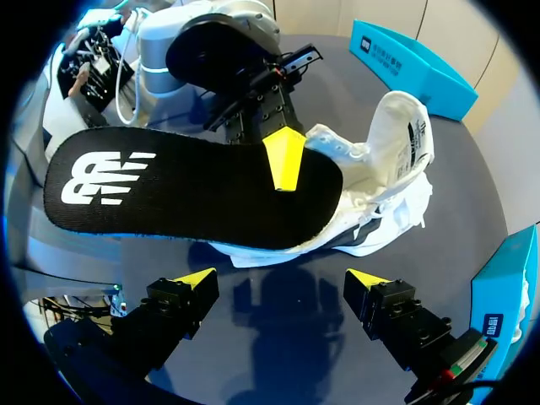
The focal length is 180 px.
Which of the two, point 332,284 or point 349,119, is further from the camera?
point 349,119

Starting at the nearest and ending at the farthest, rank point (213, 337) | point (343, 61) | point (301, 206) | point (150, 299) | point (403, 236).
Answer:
1. point (150, 299)
2. point (301, 206)
3. point (213, 337)
4. point (403, 236)
5. point (343, 61)

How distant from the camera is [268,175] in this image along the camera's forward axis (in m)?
0.107

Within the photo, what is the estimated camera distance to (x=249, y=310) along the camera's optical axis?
0.191 meters

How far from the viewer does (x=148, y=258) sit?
214mm

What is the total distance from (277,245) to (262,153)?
0.189 ft

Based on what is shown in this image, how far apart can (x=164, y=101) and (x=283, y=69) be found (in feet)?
1.478

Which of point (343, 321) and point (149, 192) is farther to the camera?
point (343, 321)

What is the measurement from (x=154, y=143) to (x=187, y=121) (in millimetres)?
314

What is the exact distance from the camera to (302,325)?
182mm

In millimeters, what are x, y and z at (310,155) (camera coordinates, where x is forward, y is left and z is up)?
(127, -22, 39)

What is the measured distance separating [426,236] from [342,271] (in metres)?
0.156

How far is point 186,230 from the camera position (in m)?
0.073

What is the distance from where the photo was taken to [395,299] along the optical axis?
0.193 feet

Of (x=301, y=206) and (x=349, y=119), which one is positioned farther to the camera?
(x=349, y=119)

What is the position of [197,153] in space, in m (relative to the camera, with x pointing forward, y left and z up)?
(0.080, 0.043, 0.028)

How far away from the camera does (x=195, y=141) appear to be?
8.0 cm

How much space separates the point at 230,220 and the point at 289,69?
122 millimetres

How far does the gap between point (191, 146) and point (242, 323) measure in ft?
0.679

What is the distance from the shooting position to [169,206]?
68 mm

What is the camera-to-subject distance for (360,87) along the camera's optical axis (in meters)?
0.325

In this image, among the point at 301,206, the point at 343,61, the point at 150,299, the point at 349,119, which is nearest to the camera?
the point at 150,299

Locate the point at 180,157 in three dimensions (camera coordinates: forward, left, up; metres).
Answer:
(0.074, 0.049, 0.024)
